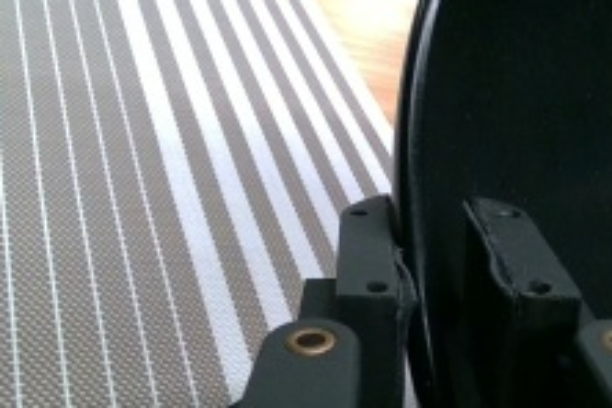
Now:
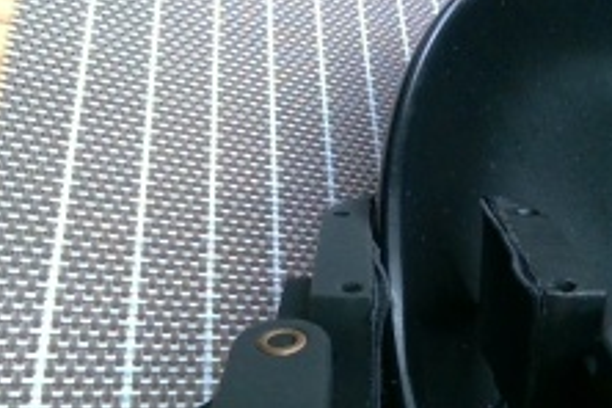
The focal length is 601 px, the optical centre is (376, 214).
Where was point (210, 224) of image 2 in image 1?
out of view
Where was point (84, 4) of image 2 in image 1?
out of view
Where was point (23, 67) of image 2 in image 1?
out of view
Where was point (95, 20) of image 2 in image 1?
out of view
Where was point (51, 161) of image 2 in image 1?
out of view
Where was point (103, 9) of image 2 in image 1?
out of view
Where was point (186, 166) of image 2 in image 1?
out of view
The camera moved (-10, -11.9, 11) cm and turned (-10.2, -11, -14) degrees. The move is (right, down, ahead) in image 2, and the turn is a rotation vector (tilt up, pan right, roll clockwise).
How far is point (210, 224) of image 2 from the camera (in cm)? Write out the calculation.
Match in image 1: out of view, so can't triangulate
Depth by eye ≈ 11.5 cm
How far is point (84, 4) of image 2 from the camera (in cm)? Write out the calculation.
Match in image 1: out of view, so can't triangulate
Depth by eye ≈ 12.2 cm
